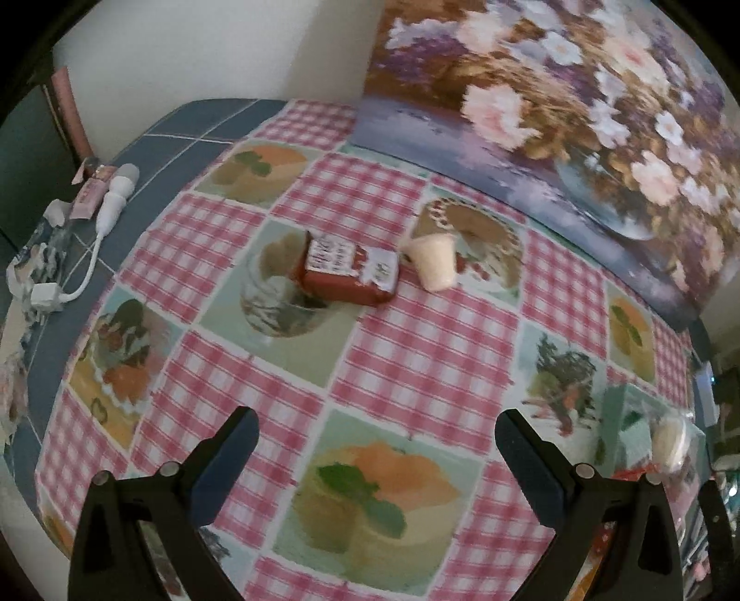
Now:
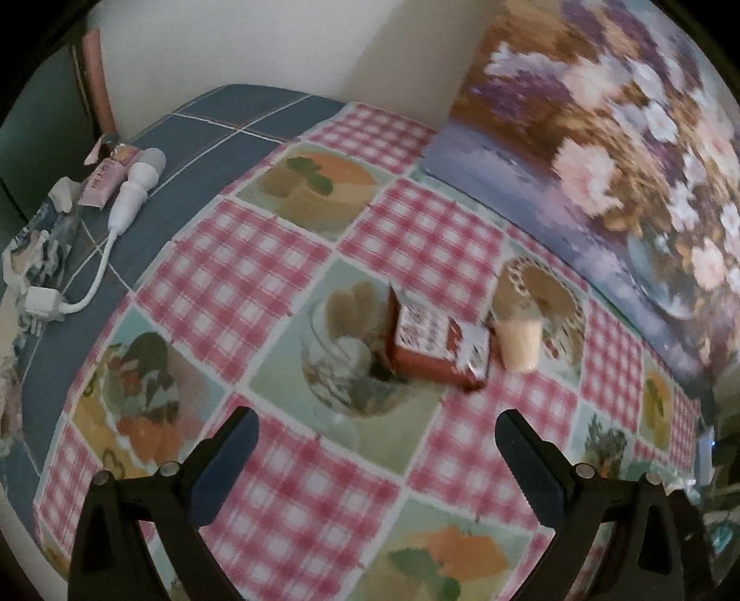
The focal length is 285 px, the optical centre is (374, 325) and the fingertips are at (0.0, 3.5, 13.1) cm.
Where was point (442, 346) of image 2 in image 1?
[347, 266]
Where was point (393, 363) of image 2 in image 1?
[305, 285]
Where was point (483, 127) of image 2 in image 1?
[393, 95]
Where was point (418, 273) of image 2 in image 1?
[339, 221]
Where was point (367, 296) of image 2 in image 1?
[293, 244]
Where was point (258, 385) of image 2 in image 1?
[206, 322]
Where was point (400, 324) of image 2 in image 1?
[310, 254]
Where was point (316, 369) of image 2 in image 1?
[250, 303]
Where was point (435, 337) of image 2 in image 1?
[342, 260]
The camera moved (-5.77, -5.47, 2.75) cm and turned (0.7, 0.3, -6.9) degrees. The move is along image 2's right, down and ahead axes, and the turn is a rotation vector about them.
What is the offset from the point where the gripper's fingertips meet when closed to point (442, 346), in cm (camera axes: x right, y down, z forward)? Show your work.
In image 1: (347, 266)
Lens distortion: small
With the camera's turn undone = (347, 266) rotated by (-0.7, -0.3, 6.9) degrees = (353, 267)
Parallax in x = 353 - 442 = -89 px
Pixels from centre = 353 - 374 = -21 px
Depth = (focal length * move right - pixels from centre * move ahead) / parallax = (285 * (-5.77) - (-21) * 2.75) / (-89) = (-1644.45 - (-57.75)) / (-89) = -1586.7 / (-89) = 17.8 cm
Right of the camera = (x - centre x) * depth / focal length = (442 - 374) * 17.8 / 285 = 4.2 cm
Down from the camera = (y - centre y) * depth / focal length = (346 - 325) * 17.8 / 285 = 1.3 cm
Offset = (right, down, depth) - fingertips = (4.2, 1.3, 17.8) - (0.0, 3.5, 13.1) = (4.2, -2.2, 4.7) cm
If I closed now, would that point be between the fingertips? no
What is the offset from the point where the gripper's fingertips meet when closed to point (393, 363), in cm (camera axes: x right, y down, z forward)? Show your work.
In image 1: (305, 285)
Lens distortion: small
With the camera's turn undone = (305, 285) rotated by (-0.7, -0.3, 6.9) degrees = (309, 280)
Parallax in x = 309 - 393 = -84 px
Pixels from centre = 309 - 374 = -65 px
Depth = (focal length * move right - pixels from centre * move ahead) / parallax = (285 * (-5.77) - (-65) * 2.75) / (-84) = (-1644.45 - (-178.75)) / (-84) = -1465.7 / (-84) = 17.4 cm
Right of the camera = (x - centre x) * depth / focal length = (393 - 374) * 17.4 / 285 = 1.2 cm
Down from the camera = (y - centre y) * depth / focal length = (363 - 325) * 17.4 / 285 = 2.3 cm
Offset = (right, down, depth) - fingertips = (1.2, 2.3, 17.4) - (0.0, 3.5, 13.1) = (1.2, -1.2, 4.3) cm
If I closed now, would that point be between the fingertips? no
